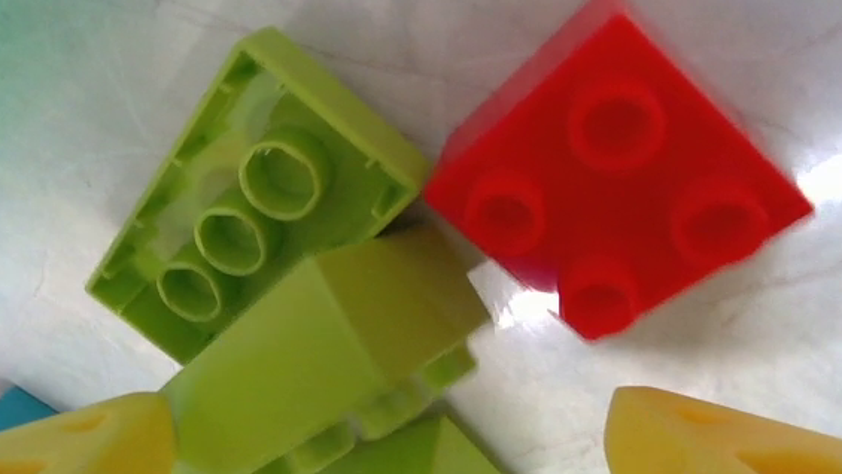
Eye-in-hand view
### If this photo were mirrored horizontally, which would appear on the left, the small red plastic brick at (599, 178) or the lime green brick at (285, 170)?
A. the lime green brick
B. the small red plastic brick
B

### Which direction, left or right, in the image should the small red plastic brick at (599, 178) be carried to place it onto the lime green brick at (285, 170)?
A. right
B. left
B

